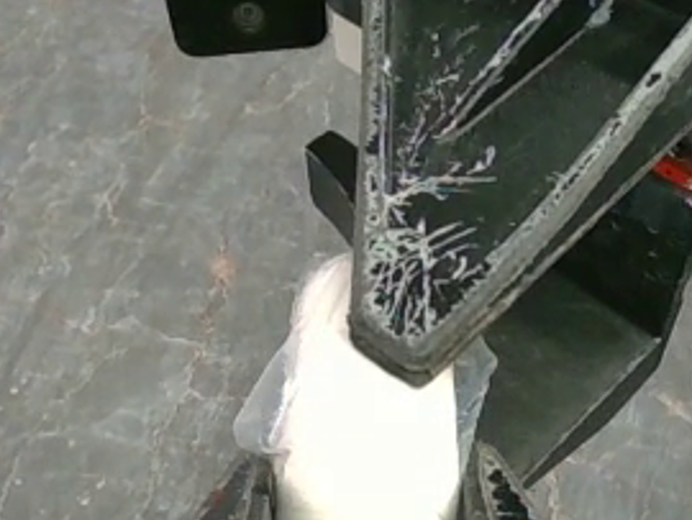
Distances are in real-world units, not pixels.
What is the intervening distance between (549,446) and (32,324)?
39.2cm

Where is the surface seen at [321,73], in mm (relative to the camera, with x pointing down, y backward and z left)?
(-132, -730, 17)

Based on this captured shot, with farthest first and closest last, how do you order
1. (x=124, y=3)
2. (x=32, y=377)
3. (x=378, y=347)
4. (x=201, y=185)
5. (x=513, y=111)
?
1. (x=124, y=3)
2. (x=201, y=185)
3. (x=32, y=377)
4. (x=513, y=111)
5. (x=378, y=347)

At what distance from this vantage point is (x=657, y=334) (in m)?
0.212

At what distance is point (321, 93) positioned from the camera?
710 mm

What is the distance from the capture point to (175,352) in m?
0.520

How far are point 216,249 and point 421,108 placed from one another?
441 mm

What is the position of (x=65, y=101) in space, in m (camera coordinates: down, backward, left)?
(-0.104, -0.680, 0.184)

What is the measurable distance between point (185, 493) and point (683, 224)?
1.049ft

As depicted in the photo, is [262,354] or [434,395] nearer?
[434,395]

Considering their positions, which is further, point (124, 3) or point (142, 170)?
point (124, 3)

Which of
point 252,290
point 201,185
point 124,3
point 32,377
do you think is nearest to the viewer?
point 32,377

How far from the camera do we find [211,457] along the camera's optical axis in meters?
0.472

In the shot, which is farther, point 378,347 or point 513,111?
point 513,111

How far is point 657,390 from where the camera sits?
1.722 feet

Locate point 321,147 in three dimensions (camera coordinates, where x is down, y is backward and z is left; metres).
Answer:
(-0.028, -0.258, 0.006)

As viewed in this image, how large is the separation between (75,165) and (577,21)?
0.515 meters

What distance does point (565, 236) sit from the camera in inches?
5.31

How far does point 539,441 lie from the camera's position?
19.2cm

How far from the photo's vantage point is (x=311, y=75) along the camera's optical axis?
2.384 ft

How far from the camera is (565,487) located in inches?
18.63

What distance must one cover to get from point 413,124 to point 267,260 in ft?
1.431

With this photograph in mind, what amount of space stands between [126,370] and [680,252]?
36.4 cm
